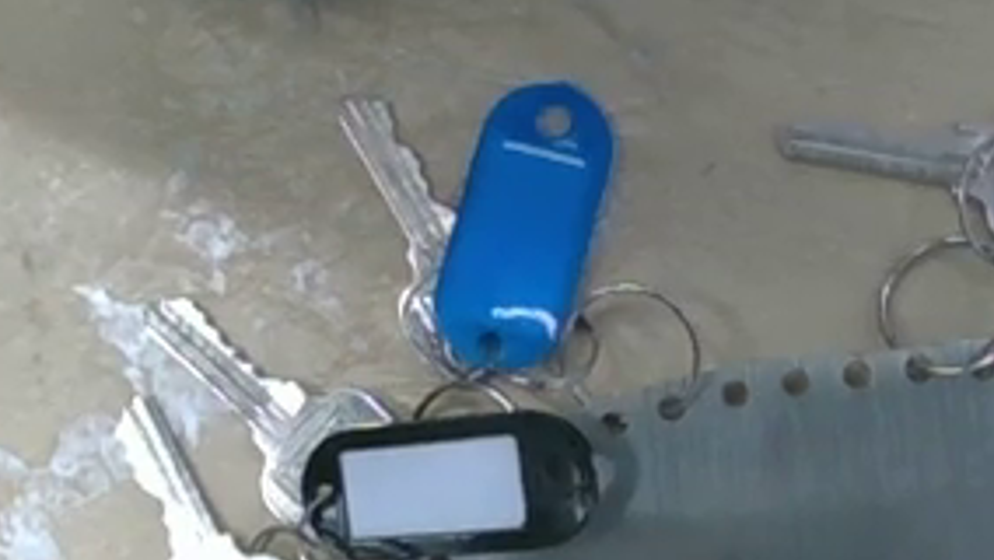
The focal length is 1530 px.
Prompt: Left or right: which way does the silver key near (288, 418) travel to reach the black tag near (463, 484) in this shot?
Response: right

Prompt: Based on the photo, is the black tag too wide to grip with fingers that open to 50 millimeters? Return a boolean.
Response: false

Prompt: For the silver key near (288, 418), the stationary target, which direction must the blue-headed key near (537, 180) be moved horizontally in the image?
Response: left

